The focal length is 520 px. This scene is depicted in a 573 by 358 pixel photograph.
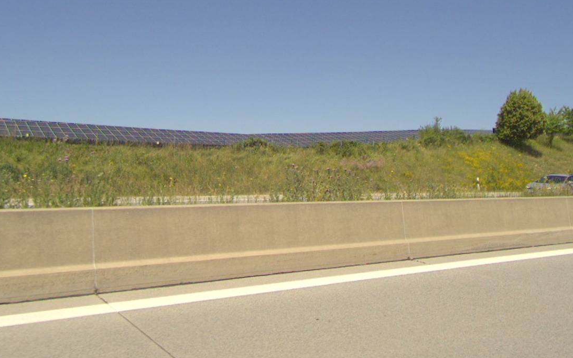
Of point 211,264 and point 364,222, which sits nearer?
point 211,264

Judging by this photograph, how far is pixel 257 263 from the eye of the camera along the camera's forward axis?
6904 millimetres

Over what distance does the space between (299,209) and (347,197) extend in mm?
1431

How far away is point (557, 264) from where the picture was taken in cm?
844

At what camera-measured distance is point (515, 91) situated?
64.3 metres

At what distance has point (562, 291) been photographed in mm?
6697

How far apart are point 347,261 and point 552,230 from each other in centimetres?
563

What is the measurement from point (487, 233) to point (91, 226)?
726 centimetres

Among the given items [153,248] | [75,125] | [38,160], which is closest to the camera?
[153,248]

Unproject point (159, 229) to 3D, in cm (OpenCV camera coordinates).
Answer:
(-154, 58, 610)

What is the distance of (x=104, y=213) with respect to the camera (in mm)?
5701

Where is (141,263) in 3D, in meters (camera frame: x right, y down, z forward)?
(-1.69, 0.94, 5.87)

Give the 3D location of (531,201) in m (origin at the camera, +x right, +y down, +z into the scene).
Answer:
(4.83, 0.41, 10.99)

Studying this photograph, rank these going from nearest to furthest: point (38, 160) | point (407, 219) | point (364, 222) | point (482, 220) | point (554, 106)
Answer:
point (364, 222) < point (407, 219) < point (482, 220) < point (38, 160) < point (554, 106)

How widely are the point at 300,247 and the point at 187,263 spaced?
1760 mm

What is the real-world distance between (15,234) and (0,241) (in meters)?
0.16

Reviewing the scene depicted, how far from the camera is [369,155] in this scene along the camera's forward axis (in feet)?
152

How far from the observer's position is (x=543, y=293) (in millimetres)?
6429

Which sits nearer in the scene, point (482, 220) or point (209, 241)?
point (209, 241)

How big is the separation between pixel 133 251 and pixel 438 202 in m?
5.52

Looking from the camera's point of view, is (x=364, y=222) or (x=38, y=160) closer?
(x=364, y=222)

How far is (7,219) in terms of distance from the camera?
200 inches

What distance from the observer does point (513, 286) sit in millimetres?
6797
